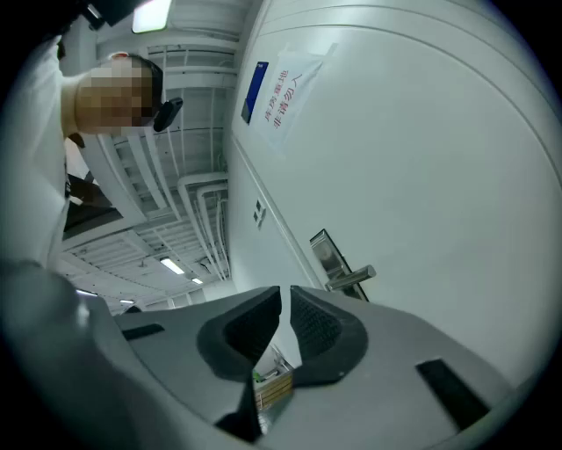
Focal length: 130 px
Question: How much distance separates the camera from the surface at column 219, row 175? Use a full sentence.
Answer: The depth of the surface at column 219, row 175 is 59.6 inches.

